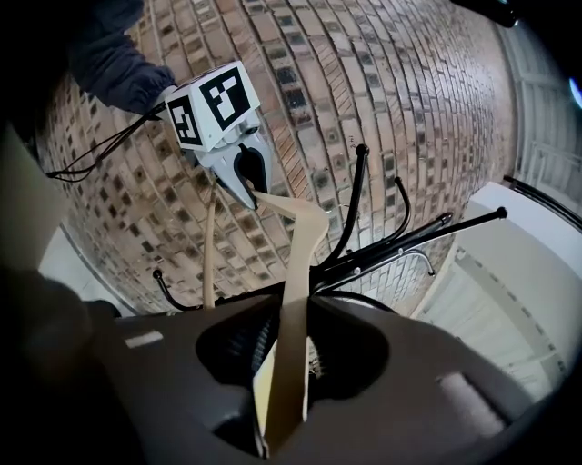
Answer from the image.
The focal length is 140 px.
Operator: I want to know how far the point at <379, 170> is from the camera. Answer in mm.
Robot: 375 millimetres
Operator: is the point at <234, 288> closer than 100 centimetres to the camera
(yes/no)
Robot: yes
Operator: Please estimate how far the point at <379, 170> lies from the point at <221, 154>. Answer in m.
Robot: 0.437 metres
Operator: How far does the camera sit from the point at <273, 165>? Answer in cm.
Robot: 33.3 centimetres
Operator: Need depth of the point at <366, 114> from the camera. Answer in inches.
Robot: 11.4 inches
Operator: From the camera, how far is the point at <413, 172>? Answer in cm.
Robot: 38.9 centimetres
